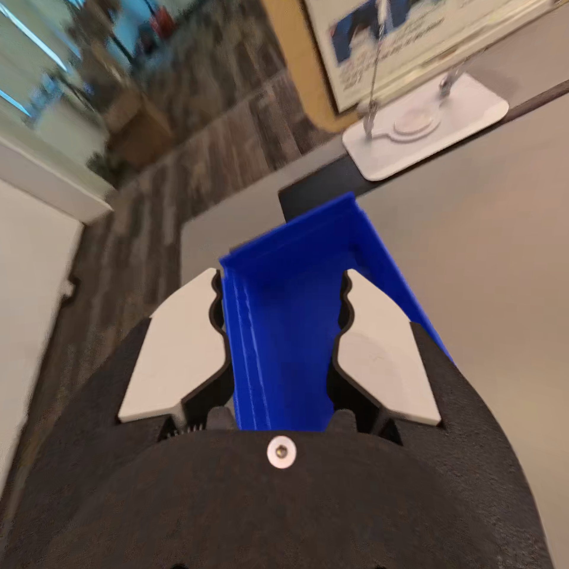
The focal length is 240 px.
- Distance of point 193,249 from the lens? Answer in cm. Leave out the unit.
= 56.4
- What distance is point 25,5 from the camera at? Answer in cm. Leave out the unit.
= 339.1
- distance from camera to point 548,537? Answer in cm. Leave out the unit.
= 20.6
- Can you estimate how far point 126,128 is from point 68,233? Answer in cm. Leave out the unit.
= 129.1
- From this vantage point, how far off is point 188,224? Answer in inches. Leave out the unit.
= 24.2
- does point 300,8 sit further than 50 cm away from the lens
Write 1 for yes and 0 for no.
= 0
